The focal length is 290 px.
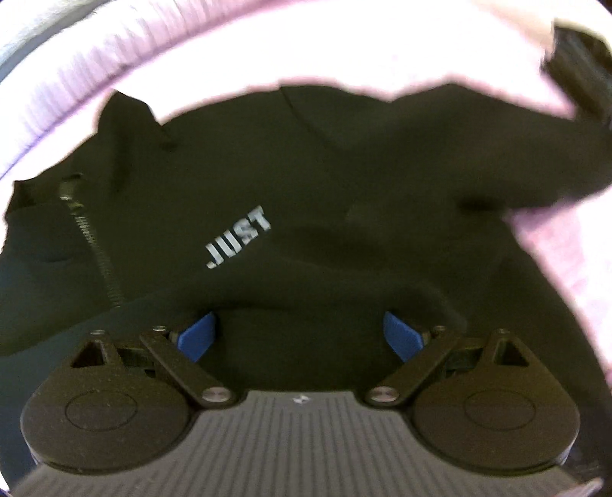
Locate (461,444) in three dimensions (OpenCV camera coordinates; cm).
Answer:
(3.1, 3.8, 4.1)

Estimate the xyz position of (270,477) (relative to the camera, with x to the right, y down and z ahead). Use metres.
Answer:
(-0.006, 0.039, 0.038)

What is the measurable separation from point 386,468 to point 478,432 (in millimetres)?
22

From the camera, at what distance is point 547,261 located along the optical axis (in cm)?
20.0

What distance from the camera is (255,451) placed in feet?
0.148

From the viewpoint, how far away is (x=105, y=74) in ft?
0.922

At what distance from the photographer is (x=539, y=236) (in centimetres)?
21.0

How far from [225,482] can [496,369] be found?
0.077m

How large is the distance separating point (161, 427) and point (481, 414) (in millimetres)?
72

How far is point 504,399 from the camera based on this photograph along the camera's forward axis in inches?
2.07

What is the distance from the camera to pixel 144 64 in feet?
1.079

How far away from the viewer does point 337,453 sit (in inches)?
1.78

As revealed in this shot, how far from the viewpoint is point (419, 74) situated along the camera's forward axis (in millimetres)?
318

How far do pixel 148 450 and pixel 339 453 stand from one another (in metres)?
0.038

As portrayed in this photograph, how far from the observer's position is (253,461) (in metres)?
0.042

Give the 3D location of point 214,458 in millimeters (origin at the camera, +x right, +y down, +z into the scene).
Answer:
(-17, 39, 42)

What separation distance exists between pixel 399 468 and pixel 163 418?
0.166 feet

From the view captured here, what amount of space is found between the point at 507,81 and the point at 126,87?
0.610 metres
